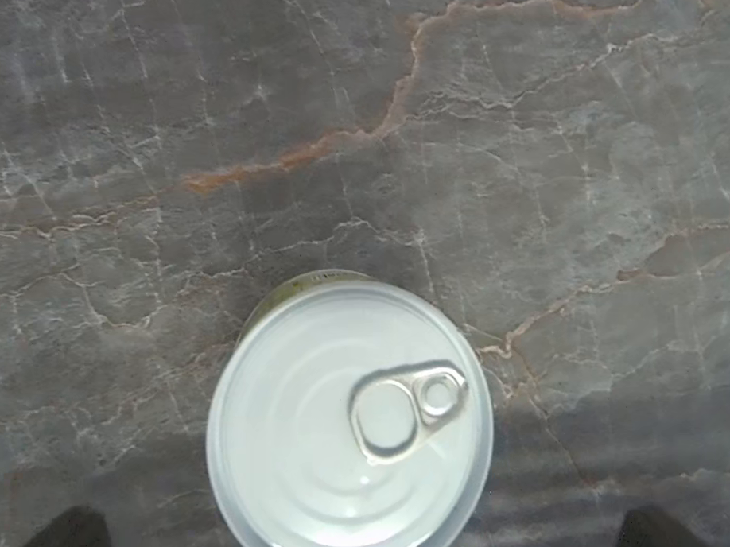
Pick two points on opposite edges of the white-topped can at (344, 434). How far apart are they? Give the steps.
Real size ≈ 7.5 cm
Edge pixels: (221, 375), (478, 498)
Size in the image = √((478 − 221)² + (498 − 375)²) = 285 px
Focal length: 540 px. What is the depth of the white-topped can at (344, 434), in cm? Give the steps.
Depth = focal length × real size / size in the image = 540 × 7.5 / 285 = 14.2 cm
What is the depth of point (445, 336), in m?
0.143
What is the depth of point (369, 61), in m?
0.204
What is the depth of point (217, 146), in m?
0.195
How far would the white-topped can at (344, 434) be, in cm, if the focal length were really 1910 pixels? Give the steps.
Depth = focal length × real size / size in the image = 1910 × 7.5 / 285 = 50.3 cm
